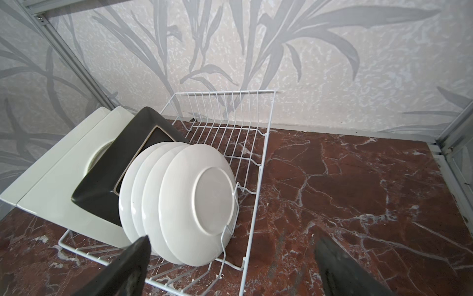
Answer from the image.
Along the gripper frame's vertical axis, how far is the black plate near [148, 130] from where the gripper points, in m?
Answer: 0.025 metres down.
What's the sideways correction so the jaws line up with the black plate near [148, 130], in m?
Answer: 0.153 metres to the left.
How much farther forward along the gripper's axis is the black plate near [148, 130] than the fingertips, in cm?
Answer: 24.1 centimetres.
